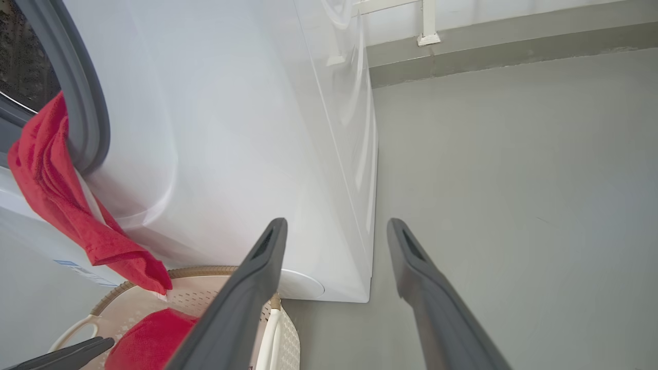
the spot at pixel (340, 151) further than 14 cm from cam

Yes.

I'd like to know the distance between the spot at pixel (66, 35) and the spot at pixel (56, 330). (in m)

0.651

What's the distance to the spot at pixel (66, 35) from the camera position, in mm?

149

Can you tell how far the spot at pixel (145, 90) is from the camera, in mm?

168

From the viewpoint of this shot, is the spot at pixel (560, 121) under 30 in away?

Yes.

